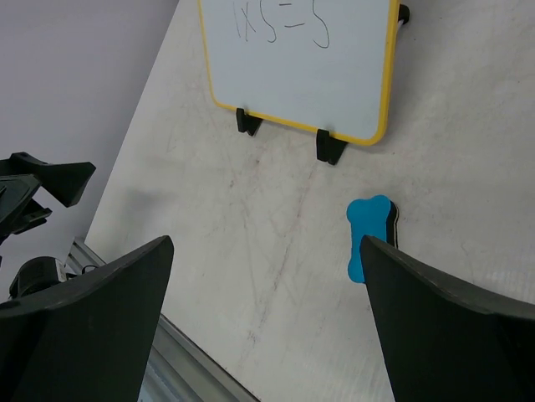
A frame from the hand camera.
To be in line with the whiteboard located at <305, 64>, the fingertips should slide 37 mm right.
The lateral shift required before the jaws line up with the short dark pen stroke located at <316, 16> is 43 mm right.
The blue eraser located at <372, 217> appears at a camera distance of 270 mm.
